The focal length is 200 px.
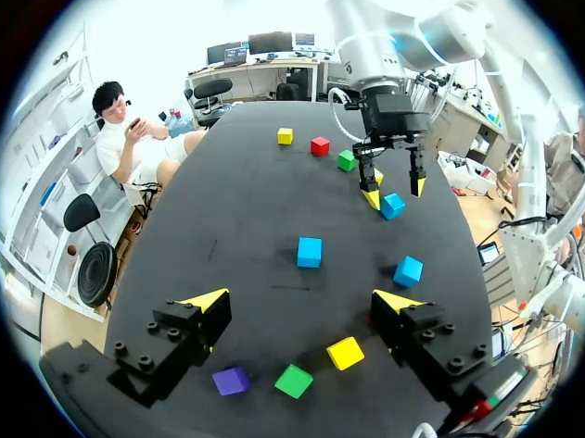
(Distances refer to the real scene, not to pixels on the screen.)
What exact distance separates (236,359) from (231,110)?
74.8 centimetres

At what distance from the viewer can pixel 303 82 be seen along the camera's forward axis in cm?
193.1

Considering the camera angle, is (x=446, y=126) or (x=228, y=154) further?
(x=446, y=126)

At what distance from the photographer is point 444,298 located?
0.217 m

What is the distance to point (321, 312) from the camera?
22.8cm

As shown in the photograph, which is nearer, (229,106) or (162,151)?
(162,151)

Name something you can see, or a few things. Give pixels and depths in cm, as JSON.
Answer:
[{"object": "purple cube", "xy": [232, 381], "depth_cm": 14.9}]

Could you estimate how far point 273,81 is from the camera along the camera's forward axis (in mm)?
2427

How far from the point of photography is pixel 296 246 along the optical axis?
28.8cm

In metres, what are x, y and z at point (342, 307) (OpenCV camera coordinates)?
(0.064, 0.116, 0.229)

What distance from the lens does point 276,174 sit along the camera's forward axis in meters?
0.385

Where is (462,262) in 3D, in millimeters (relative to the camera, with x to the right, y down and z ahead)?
(308, 79, 248)

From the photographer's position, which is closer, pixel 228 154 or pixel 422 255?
pixel 422 255

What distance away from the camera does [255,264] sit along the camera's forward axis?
271mm

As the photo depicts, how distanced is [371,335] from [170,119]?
7.515ft

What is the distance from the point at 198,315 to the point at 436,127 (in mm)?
2269

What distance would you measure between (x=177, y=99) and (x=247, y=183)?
226.1cm

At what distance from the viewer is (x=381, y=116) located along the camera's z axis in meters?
0.219
